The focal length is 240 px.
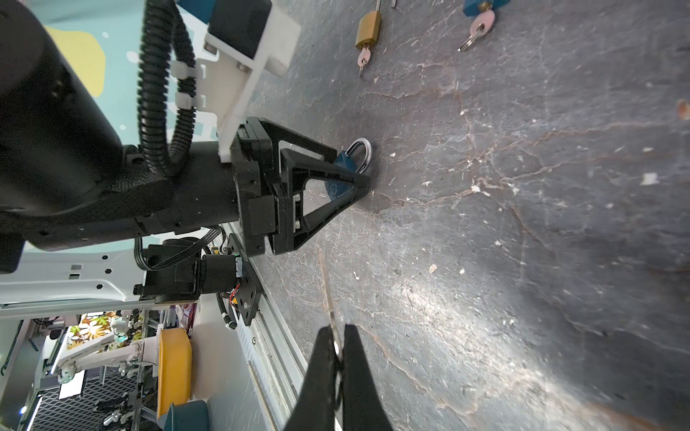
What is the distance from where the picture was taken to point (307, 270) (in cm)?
27.8

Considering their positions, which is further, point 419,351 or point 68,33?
point 68,33

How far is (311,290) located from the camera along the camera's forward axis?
0.876 ft

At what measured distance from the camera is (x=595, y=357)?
100mm

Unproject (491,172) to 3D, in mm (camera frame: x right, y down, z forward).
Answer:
(88, -18, 139)

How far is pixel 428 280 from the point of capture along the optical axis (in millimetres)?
162

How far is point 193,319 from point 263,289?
53.3cm

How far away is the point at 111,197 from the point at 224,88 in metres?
0.085

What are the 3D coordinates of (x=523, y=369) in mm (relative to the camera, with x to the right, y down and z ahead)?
(90, 75, 118)

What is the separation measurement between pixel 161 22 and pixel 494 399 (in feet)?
0.733

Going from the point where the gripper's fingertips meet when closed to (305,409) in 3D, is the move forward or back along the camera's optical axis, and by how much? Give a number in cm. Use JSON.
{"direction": "back", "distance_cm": 3.6}

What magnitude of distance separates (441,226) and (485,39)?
4.45 inches

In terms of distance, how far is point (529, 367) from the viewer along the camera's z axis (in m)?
0.116

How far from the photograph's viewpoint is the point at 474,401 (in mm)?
133

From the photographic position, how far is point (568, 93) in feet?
0.382

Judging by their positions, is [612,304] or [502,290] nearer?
[612,304]

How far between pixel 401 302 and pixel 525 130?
0.127 m

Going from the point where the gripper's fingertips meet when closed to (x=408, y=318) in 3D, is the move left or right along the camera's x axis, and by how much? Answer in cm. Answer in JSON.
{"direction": "right", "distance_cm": 5.0}

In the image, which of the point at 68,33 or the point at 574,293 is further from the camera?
the point at 68,33

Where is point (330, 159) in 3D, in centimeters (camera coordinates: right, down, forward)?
(-0.9, -4.3, 23.6)

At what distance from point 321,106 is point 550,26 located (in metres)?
0.219

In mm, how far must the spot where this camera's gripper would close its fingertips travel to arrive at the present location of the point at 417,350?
95

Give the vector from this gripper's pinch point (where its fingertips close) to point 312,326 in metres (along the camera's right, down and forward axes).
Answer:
(-0.028, 0.070, 0.164)

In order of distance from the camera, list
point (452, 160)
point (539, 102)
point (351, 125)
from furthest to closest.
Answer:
1. point (351, 125)
2. point (452, 160)
3. point (539, 102)

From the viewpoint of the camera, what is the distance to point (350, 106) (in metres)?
0.252

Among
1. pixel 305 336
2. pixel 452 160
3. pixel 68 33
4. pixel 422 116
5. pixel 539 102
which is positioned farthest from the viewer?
pixel 68 33

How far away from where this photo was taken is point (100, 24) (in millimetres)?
468
